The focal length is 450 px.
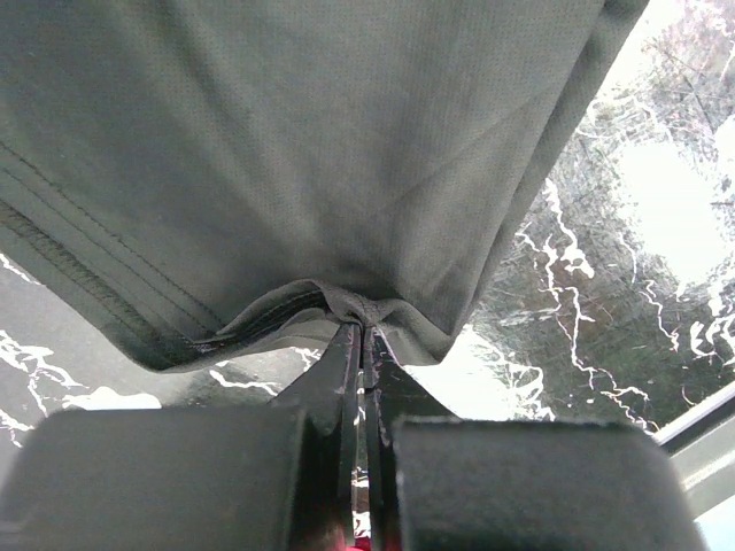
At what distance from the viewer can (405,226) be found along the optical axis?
0.189 meters

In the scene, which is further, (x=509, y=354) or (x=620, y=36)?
(x=509, y=354)

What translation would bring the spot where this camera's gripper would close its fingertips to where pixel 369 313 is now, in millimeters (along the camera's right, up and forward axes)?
(2, 7, 16)

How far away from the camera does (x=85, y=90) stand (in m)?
0.141

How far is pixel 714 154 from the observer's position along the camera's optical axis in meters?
0.213

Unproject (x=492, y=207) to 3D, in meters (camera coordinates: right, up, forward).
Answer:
(0.052, 0.031, 0.189)

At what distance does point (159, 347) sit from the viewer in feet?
0.637

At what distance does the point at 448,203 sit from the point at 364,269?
45mm

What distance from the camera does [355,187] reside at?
17.9cm

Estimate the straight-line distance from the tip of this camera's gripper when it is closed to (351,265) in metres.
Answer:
0.053

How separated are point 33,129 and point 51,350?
0.091 m

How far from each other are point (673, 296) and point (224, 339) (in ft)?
0.814

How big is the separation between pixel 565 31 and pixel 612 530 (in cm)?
16.9

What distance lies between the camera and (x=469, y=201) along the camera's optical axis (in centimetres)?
18.6

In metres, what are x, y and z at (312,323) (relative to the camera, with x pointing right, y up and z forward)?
(-0.024, -0.019, 0.193)

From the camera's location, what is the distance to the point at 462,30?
15.4cm

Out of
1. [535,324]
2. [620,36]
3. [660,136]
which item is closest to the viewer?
[620,36]

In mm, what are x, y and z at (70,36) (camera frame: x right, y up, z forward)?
(-90, 74, 134)

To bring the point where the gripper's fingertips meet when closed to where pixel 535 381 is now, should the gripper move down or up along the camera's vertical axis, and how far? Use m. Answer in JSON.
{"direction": "down", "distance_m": 0.042}

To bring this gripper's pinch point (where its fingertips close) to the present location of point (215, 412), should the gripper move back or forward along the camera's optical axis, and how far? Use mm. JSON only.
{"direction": "back", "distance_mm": 115}

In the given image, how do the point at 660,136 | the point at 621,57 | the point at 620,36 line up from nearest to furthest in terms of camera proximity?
the point at 620,36, the point at 621,57, the point at 660,136

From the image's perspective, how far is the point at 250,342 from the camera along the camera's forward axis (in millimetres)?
196

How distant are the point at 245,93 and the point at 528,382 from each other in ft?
0.713

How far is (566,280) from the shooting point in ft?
0.759

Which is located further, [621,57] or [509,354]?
[509,354]

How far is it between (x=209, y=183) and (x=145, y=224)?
29 millimetres

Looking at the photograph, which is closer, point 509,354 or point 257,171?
point 257,171
